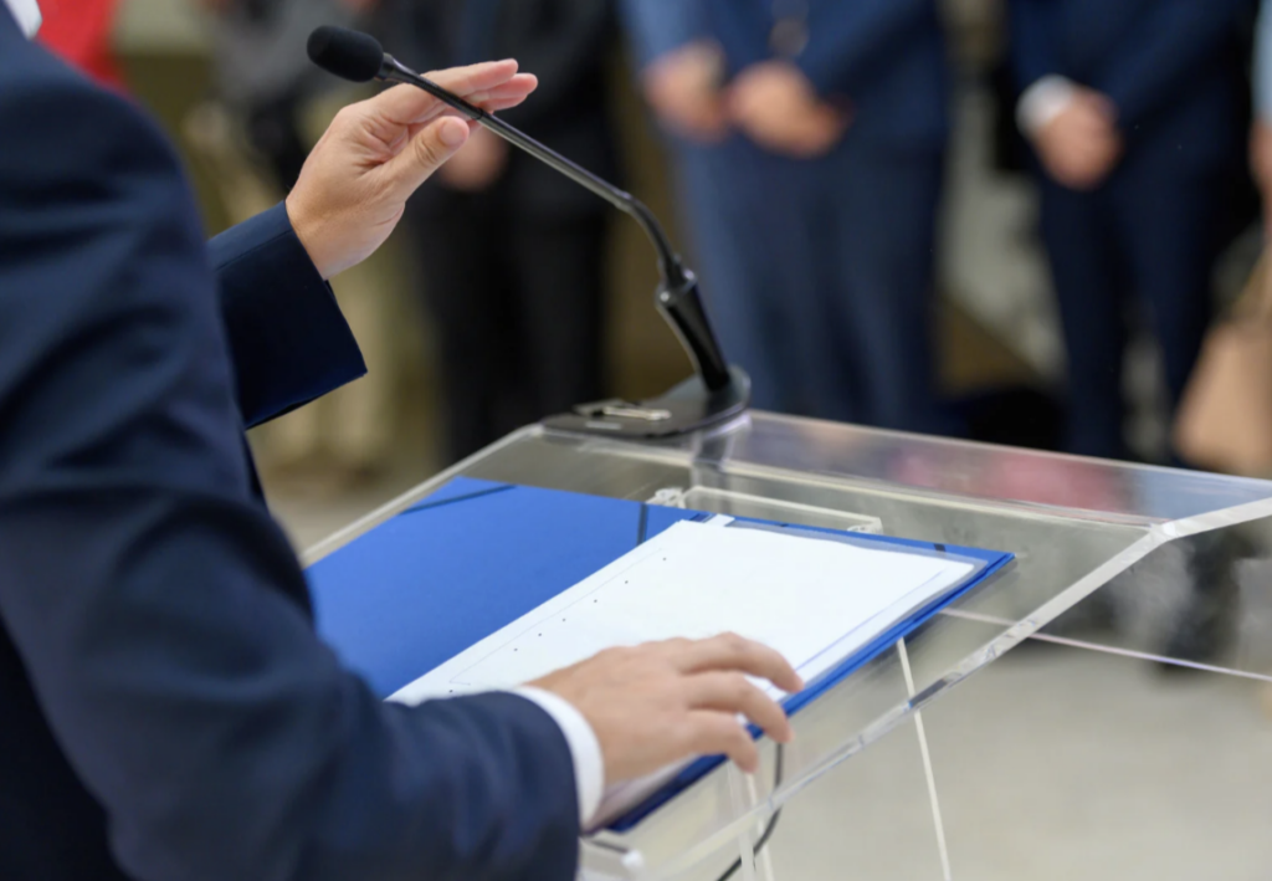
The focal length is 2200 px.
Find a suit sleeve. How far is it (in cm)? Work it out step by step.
Pixel: (278, 318)
Opposite edges: (251, 219), (304, 403)
Span in the image = sqrt((304 - 251)^2 + (403 - 219)^2) = 191 px
Physical span ≈ 11.3 cm
Depth = focal length * physical span / span in the image = 2200 * 11.3 / 191 = 130.2 cm
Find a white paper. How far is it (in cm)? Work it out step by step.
Pixel: (706, 604)
Opposite edges: (395, 695), (965, 563)
Span in the image = sqrt((965 - 395)^2 + (695 - 563)^2) = 585 px
Physical span ≈ 31.6 cm
Depth = focal length * physical span / span in the image = 2200 * 31.6 / 585 = 118.8 cm
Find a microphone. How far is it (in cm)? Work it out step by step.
Pixel: (673, 270)
Opposite edges: (329, 26), (731, 415)
Span in the image = sqrt((731 - 329)^2 + (415 - 26)^2) = 559 px
Physical span ≈ 38.7 cm
Depth = focal length * physical span / span in the image = 2200 * 38.7 / 559 = 152.3 cm
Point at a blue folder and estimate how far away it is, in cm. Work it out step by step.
Pixel: (517, 574)
Opposite edges: (308, 574), (1000, 569)
Span in the image = sqrt((1000 - 308)^2 + (574 - 569)^2) = 692 px
Physical span ≈ 40.9 cm
Depth = focal length * physical span / span in the image = 2200 * 40.9 / 692 = 130.0 cm
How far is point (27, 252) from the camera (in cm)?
91.3
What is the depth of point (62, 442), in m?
0.905
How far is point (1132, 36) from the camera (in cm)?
215.3
